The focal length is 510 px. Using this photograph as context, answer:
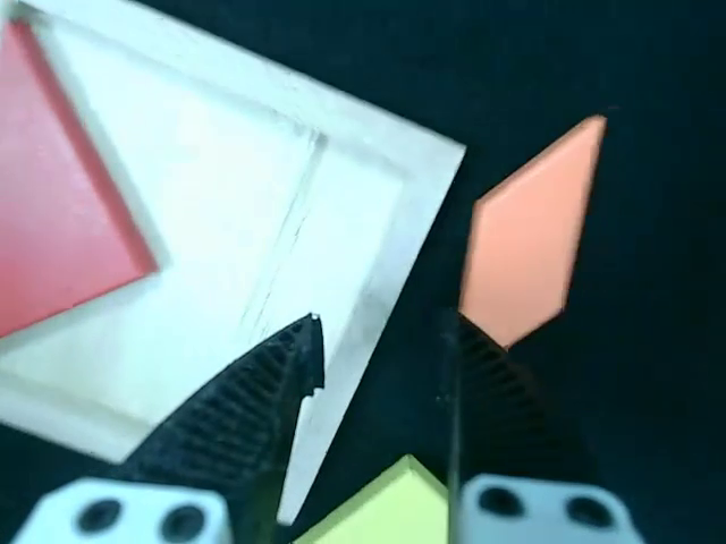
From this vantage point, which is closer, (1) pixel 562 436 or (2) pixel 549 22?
(1) pixel 562 436

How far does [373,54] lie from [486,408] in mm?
89

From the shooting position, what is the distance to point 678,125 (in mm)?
133

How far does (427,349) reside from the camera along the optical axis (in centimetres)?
15.0

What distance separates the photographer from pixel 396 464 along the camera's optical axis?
0.16m

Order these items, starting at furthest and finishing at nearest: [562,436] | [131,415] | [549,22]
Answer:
[131,415]
[549,22]
[562,436]

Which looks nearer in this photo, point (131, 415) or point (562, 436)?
point (562, 436)

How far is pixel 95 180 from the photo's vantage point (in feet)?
0.45

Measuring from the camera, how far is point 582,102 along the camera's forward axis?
132mm

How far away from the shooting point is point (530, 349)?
0.15 metres

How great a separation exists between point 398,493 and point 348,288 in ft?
0.21

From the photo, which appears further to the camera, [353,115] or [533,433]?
[353,115]

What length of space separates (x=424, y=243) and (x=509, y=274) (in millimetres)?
25

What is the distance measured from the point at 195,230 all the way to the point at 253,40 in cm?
5.2

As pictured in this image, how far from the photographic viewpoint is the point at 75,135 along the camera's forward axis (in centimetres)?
13.4

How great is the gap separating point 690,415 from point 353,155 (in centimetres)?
12.6

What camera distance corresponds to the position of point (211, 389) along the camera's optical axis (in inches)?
4.02

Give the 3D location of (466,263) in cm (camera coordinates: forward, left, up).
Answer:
(14.3, -3.1, 0.0)

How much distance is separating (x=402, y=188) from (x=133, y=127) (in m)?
0.07

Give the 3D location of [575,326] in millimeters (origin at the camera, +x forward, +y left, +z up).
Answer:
(148, -63, -18)

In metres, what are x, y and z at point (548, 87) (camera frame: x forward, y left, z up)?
(0.131, -0.049, 0.045)

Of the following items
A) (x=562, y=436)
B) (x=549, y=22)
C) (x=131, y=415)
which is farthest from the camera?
(x=131, y=415)

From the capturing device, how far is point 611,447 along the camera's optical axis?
0.16m
